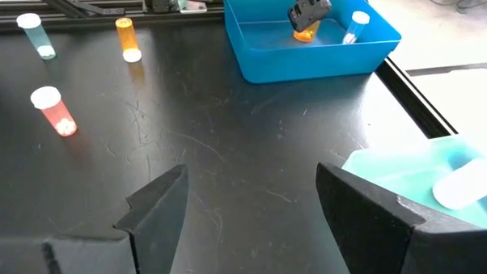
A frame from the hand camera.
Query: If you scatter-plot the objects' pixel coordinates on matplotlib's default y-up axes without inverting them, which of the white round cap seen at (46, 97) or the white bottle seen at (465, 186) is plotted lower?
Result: the white round cap
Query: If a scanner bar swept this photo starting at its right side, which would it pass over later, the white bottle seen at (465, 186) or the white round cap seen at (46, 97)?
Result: the white round cap
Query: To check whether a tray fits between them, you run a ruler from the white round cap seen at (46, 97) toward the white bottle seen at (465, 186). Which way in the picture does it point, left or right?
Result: right
